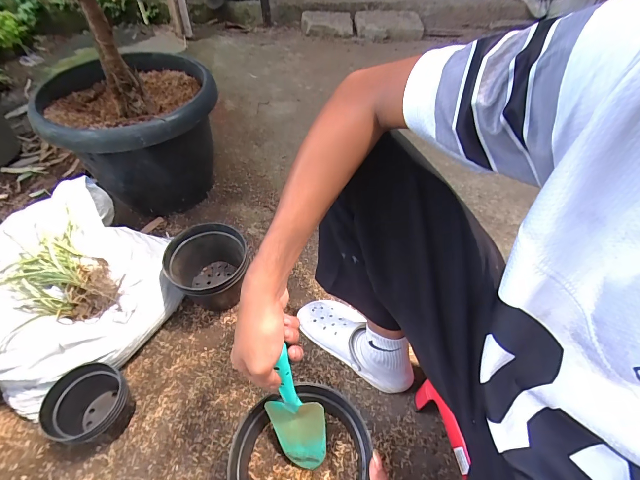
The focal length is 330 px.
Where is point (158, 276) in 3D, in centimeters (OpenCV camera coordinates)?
(-34.8, 7.8, 70.3)

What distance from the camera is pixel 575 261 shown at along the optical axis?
0.885ft

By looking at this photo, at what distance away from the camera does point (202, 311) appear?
0.775 meters

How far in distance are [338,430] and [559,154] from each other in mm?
434

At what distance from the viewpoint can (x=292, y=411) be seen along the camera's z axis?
1.411ft

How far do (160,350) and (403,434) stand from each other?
0.540 m

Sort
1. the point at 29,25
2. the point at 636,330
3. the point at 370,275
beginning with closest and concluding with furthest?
1. the point at 636,330
2. the point at 370,275
3. the point at 29,25

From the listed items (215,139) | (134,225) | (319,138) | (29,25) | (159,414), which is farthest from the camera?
(29,25)

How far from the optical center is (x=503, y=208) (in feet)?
3.490

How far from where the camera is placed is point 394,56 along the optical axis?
6.230 ft

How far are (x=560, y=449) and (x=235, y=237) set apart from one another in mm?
656

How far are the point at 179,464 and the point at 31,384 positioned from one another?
0.302 metres

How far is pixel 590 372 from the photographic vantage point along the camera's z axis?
0.289m

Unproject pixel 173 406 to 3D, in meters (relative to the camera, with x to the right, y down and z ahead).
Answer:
(-0.259, 0.294, 0.577)

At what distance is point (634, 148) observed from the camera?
0.205m

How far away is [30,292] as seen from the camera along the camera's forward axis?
1.860ft

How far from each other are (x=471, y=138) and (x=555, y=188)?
0.089 meters

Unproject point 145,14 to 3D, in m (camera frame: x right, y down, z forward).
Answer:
(-0.832, -1.076, 1.556)

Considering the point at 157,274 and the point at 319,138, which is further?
the point at 157,274

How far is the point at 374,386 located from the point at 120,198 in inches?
32.16

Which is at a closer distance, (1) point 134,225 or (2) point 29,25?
(1) point 134,225

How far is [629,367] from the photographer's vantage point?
0.243 metres
